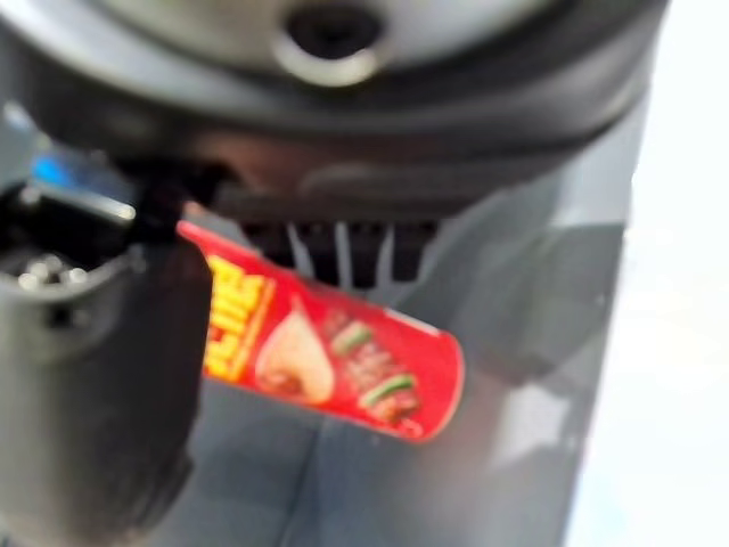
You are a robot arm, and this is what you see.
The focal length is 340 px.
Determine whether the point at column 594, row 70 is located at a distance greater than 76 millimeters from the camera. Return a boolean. false
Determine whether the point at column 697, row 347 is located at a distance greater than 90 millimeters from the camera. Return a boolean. true
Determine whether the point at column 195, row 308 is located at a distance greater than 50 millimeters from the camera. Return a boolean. true
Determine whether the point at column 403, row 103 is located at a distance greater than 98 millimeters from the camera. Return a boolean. false
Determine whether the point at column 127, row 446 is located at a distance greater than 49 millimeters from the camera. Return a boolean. true
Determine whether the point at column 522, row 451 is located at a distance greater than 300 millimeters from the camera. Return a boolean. false
